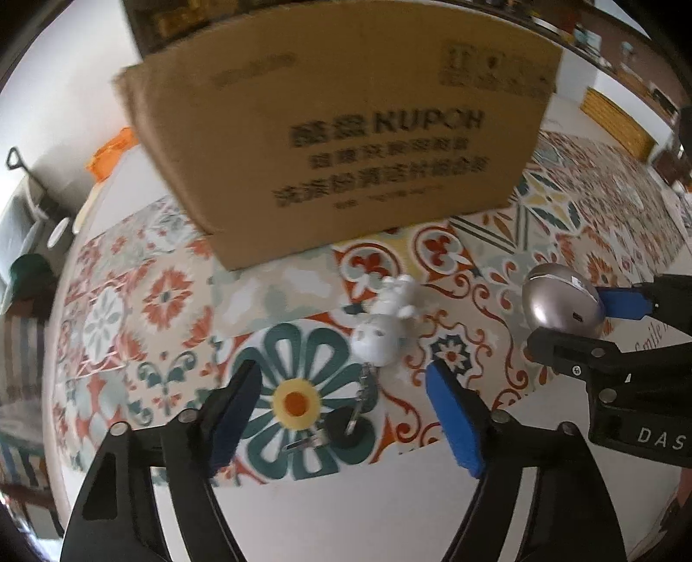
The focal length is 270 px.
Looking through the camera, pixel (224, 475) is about 117 millimeters away.
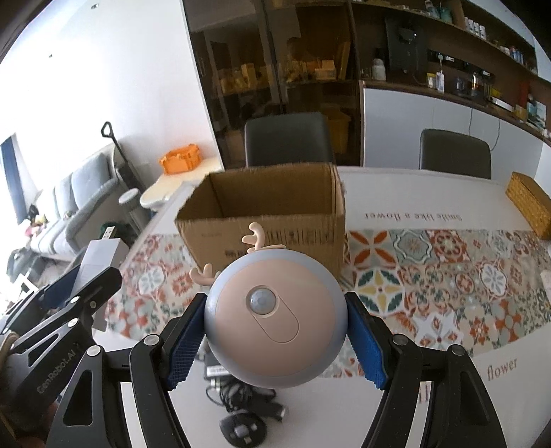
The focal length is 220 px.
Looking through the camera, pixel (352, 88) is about 978 millimeters away.
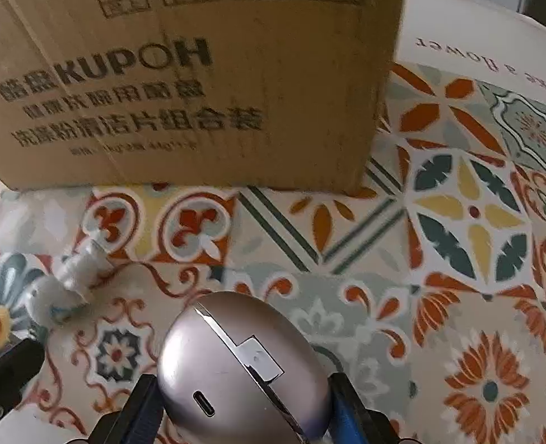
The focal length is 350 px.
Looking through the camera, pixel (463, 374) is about 134 millimeters away.
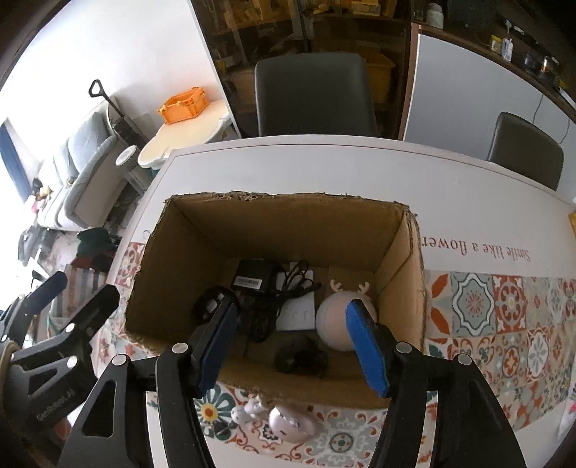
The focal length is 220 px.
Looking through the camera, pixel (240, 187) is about 408 millimeters away.
